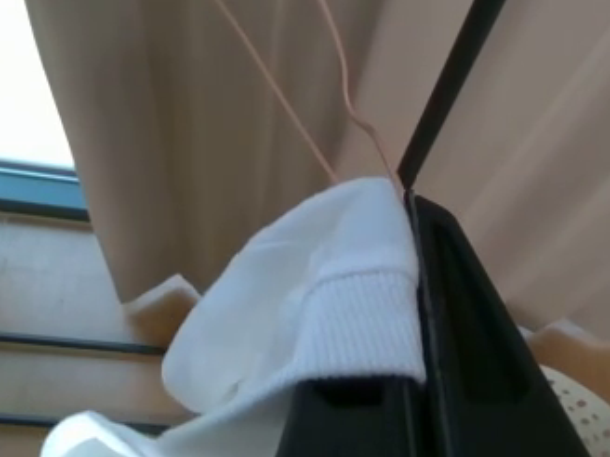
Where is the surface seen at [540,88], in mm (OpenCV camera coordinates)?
(286, -170, 713)

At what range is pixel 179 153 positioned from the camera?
0.92m

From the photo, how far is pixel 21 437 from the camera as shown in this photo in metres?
1.22

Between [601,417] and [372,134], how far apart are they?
727 mm

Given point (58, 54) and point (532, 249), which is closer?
point (58, 54)

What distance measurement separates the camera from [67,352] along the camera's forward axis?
4.323 feet

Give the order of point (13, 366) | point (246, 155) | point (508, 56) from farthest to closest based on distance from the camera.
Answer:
point (13, 366) > point (246, 155) > point (508, 56)

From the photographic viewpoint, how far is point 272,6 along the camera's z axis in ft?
2.29

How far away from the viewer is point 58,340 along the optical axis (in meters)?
1.31

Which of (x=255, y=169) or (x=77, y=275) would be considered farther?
(x=77, y=275)

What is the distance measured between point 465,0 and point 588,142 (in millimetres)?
305

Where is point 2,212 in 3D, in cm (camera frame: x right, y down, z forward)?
(-69.6, -3.5, 145.8)

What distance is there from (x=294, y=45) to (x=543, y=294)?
81.6 centimetres

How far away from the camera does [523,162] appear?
0.84m

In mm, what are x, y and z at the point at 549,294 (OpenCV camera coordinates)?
(525, 142, 1249)

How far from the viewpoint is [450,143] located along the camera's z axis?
2.816 ft

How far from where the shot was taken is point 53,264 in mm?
1411

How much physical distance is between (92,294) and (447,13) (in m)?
1.04

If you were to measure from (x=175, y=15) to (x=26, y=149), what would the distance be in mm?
855

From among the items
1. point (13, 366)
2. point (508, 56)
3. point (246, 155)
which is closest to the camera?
point (508, 56)

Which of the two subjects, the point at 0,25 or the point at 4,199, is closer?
the point at 0,25

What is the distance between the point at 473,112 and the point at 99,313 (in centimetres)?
95.1

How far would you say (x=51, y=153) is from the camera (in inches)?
55.28
